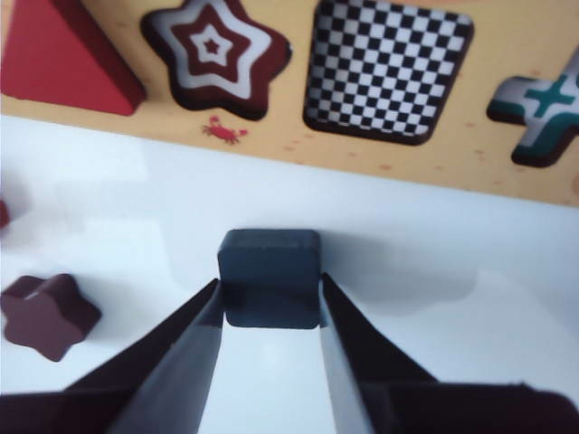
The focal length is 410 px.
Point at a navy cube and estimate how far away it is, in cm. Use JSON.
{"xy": [270, 277], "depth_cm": 12.3}
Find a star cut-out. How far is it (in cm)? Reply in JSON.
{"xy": [216, 56], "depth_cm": 10.5}
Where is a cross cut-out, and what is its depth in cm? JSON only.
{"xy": [536, 106], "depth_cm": 10.4}
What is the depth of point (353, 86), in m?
0.106
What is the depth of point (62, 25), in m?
0.091
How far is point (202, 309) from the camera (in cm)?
9.8
